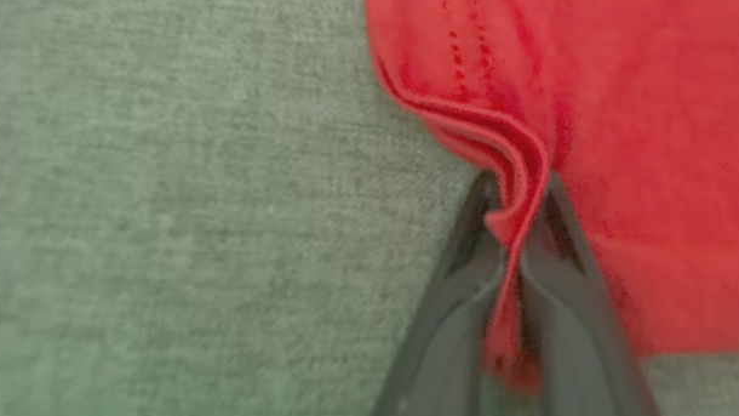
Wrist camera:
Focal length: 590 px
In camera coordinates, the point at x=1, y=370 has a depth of 91 mm.
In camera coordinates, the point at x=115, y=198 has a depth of 95 mm.
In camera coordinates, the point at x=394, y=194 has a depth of 92 mm.
